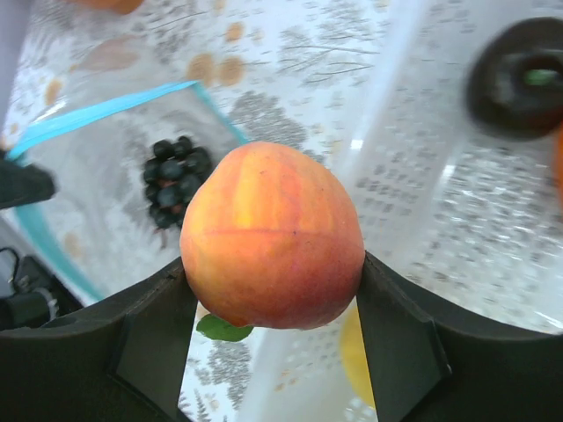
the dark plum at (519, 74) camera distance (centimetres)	17
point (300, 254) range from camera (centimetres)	11
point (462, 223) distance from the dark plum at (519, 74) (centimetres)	10
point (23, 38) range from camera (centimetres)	54
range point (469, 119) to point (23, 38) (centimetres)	65
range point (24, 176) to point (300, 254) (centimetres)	16
